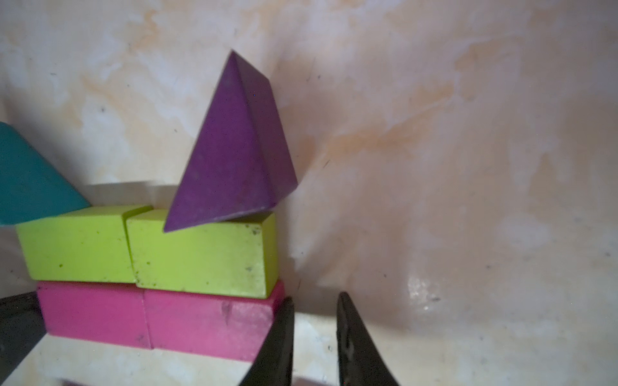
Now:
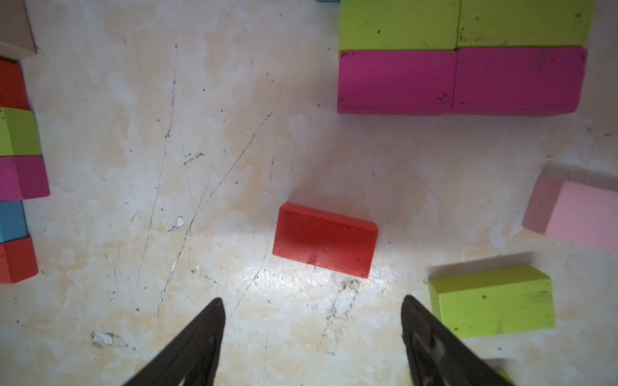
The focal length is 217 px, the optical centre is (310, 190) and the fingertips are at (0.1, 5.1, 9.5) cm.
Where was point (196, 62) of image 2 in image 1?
out of view
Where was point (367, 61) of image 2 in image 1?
[57, 295]
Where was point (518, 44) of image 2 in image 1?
[198, 292]
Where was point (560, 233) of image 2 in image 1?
out of view
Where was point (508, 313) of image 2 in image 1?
out of view
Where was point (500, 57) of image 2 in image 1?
[185, 302]
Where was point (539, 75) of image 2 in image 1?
[230, 326]
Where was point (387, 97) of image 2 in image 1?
[84, 333]
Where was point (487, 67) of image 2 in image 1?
[175, 312]
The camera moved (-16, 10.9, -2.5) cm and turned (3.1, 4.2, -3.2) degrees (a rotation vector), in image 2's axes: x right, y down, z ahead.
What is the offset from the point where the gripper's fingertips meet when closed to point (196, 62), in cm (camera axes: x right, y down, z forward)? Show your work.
Same point in image 1: out of view, so can't triangulate
Estimated depth ≈ 14.1 cm
Right of the camera ≈ -7.4 cm
Down from the camera ≈ -7.7 cm
Offset = (right, down, depth) - fingertips = (-7.4, -7.7, 14.1) - (0.1, 5.1, 9.5) = (-7.5, -12.8, 4.6) cm
Between the fingers? no
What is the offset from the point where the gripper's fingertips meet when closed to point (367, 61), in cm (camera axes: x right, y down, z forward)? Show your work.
Same point in image 1: (57, 295)
Lens distortion: small
Without the rotation = (57, 295) rotated by (-3.1, -4.2, 3.2) degrees = (1, 304)
Disparity in x = 1 - 367 = -366 px
Pixels from centre = 1 - 310 = -309 px
Depth = (focal length × move right - pixels from centre × move ahead) / disparity = (217 × (-16) - (-309) × (-2.5)) / (-366) = (-3472 - 772.5) / (-366) = -4244.5 / (-366) = 11.6 cm
Right of the camera ≈ 3.0 cm
Down from the camera ≈ -6.4 cm
Offset = (right, down, depth) - fingertips = (3.0, -6.4, 11.6) - (0.1, 5.1, 9.5) = (2.9, -11.5, 2.1) cm
Between the fingers? no
